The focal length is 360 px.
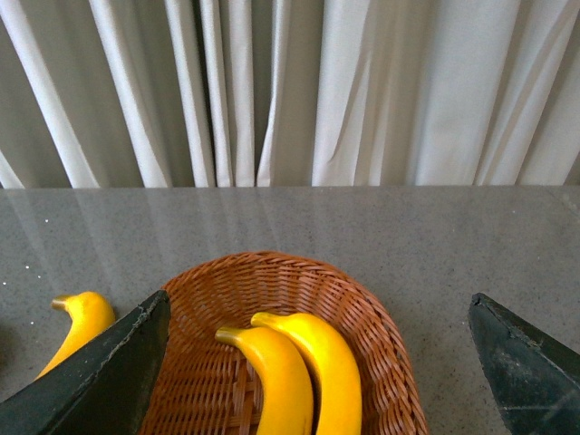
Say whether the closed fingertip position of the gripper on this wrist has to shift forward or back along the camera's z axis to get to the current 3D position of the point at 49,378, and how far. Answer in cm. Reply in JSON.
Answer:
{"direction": "back", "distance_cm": 3.5}

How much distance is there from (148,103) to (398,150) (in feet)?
1.413

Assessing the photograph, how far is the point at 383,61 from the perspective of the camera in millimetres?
521

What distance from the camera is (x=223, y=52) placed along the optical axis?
540 millimetres

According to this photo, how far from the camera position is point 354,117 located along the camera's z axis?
0.559m

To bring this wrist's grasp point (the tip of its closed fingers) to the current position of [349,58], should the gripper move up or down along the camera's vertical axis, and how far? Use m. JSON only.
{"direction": "up", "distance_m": 0.249}

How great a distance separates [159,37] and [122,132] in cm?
18.5

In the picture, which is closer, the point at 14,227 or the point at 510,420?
the point at 510,420

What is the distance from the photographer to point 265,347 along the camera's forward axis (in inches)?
12.19

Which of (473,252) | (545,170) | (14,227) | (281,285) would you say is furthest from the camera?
(545,170)

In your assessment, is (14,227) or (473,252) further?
(14,227)

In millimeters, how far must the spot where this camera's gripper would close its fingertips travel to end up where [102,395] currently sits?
55

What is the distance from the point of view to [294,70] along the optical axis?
54.7 cm

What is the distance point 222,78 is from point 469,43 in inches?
14.17

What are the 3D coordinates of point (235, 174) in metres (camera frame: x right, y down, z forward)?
(-0.100, -0.086, 0.659)

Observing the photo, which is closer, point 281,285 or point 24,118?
point 281,285

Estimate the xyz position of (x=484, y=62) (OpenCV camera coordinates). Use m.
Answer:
(0.275, -0.225, 0.506)

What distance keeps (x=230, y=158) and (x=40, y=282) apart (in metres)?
0.342

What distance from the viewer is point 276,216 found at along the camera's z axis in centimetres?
58.0

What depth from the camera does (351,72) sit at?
1.674 feet

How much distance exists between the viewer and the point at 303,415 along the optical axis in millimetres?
257

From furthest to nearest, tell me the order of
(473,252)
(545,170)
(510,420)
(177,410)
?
(545,170) → (473,252) → (177,410) → (510,420)

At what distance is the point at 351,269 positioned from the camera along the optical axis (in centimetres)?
46.7

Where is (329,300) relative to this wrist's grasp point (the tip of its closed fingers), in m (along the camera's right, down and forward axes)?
(0.032, 0.057, 0.264)

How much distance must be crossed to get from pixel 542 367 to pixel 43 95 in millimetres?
710

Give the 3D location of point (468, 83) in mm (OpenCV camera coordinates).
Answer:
(264, -204, 529)

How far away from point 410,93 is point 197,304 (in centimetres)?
45.3
